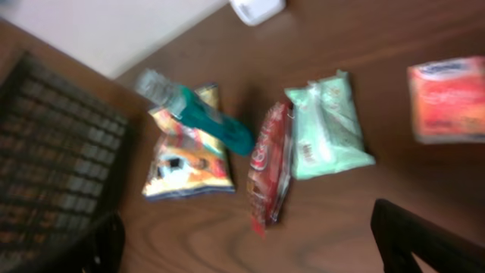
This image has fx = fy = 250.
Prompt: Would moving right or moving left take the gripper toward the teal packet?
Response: right

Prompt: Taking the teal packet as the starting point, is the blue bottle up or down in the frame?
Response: up

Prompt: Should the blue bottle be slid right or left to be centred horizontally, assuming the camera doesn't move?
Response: right

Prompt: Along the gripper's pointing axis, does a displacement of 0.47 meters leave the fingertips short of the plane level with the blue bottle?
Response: no

